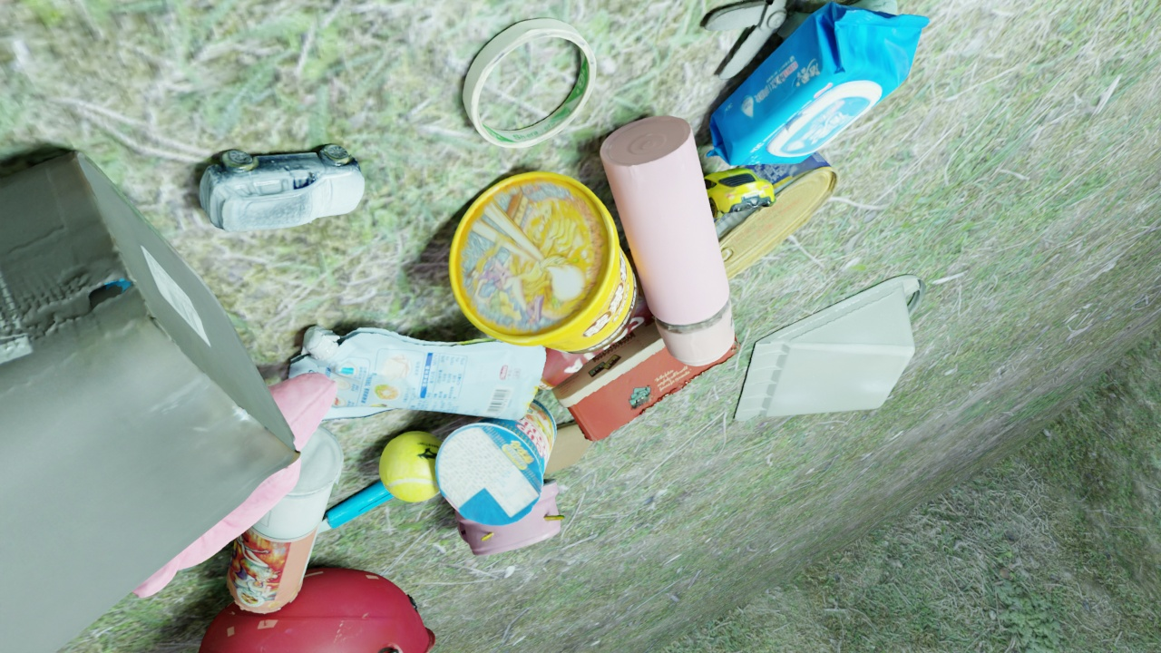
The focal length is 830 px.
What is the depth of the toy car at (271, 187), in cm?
47.2
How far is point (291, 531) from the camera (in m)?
0.684
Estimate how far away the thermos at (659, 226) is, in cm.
63.5
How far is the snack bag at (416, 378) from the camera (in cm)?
65.1
